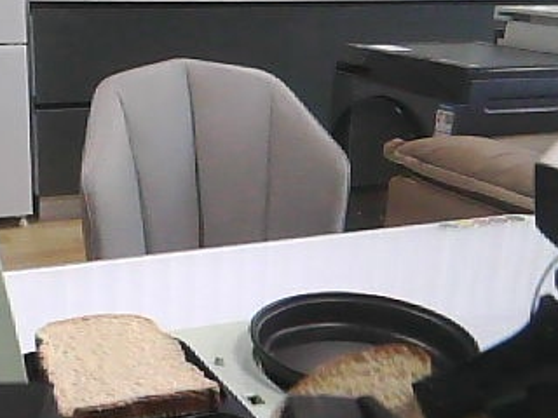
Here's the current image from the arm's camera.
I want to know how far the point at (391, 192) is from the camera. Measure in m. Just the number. 2.09
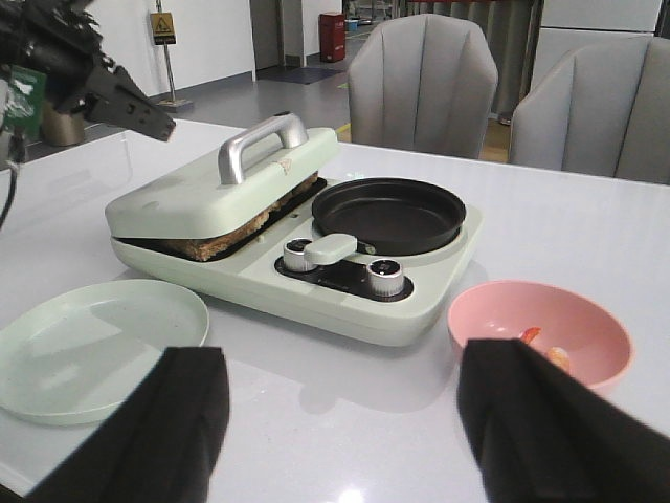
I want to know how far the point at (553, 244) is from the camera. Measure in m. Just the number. 0.64
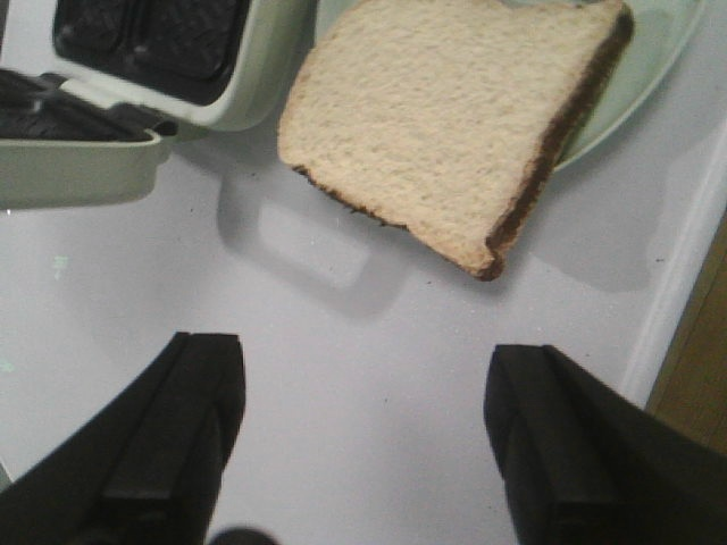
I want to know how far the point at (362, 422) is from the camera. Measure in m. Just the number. 0.29
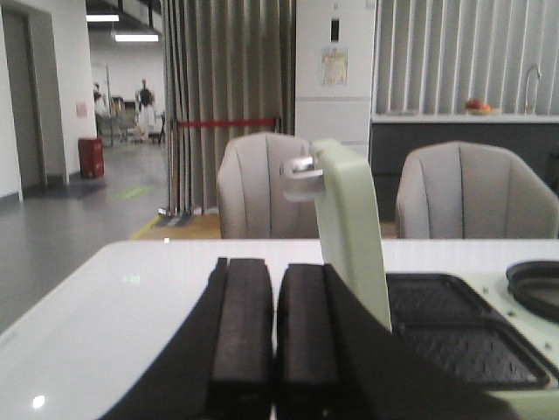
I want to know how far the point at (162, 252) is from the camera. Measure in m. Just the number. 0.84
